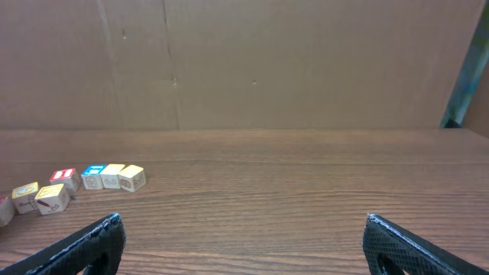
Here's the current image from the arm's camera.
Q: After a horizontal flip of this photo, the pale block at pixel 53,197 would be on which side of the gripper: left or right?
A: right
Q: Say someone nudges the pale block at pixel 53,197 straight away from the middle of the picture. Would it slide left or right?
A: left
